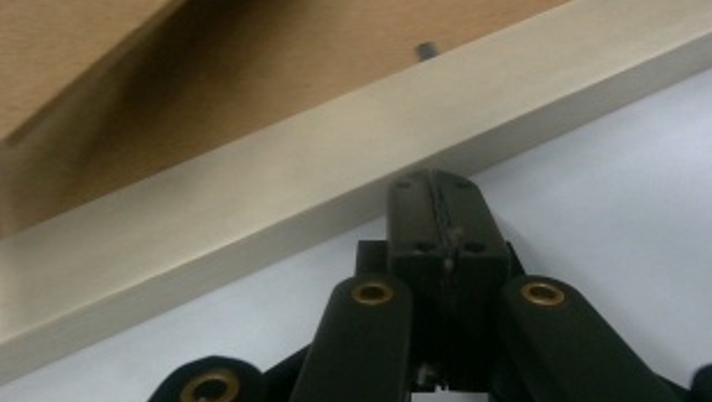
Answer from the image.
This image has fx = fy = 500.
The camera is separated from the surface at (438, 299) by 8.1 cm.
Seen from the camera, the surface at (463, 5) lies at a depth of 17.3 cm.
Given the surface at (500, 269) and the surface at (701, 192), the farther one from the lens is the surface at (701, 192).
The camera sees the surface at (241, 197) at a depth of 12.3 cm.
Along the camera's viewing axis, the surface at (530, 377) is 6.3 cm out.
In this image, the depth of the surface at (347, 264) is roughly 13.4 cm.
